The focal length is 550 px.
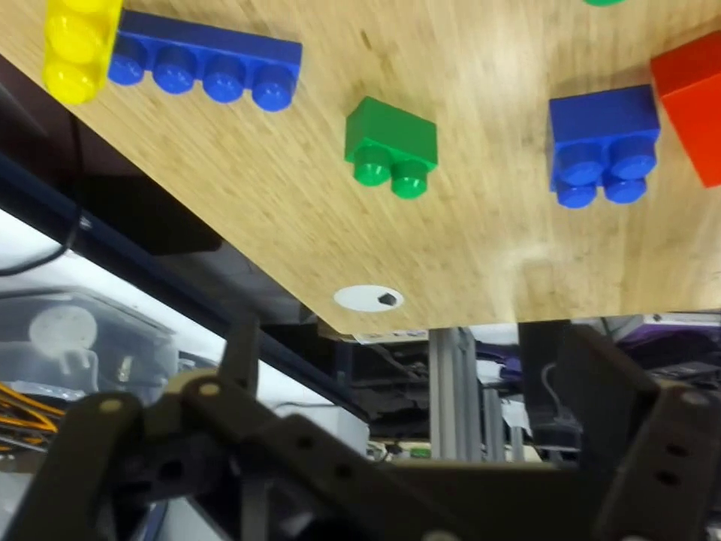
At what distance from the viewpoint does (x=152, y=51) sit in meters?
0.343

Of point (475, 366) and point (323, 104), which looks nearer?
point (323, 104)

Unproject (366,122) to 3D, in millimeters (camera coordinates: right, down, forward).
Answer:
(3, -106, 399)

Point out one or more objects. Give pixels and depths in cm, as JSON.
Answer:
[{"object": "small green brick", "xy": [390, 139], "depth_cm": 40.3}]

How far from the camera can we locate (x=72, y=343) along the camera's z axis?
2.223ft

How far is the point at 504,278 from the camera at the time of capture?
0.684 metres

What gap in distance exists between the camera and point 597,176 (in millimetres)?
397

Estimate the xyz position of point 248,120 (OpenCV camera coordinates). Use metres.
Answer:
(-0.089, -0.119, 0.431)

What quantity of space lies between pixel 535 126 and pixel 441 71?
96 mm

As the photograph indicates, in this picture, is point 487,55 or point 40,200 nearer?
point 487,55

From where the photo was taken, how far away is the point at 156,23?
13.40 inches

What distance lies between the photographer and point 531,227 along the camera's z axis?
56.9cm

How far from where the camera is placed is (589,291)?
0.710 meters

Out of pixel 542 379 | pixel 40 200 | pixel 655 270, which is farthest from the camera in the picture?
pixel 542 379

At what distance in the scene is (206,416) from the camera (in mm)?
104

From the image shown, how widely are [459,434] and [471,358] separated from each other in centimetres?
14.2

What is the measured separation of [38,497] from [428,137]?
381 millimetres

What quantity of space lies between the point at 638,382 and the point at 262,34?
0.311m
